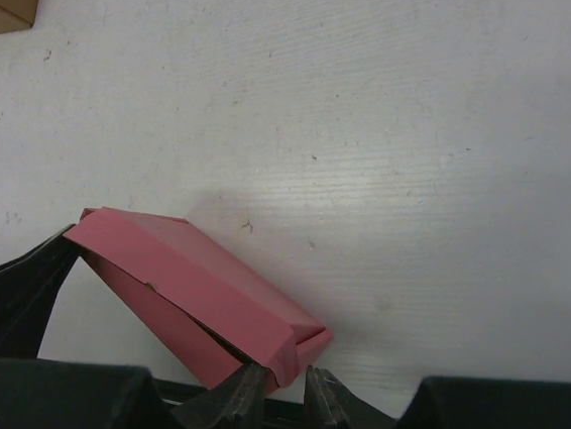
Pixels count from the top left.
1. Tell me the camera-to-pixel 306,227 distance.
23.6 centimetres
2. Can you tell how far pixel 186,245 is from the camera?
19.9 centimetres
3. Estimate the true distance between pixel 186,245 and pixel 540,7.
21.3 centimetres
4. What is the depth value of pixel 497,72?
20.0 centimetres
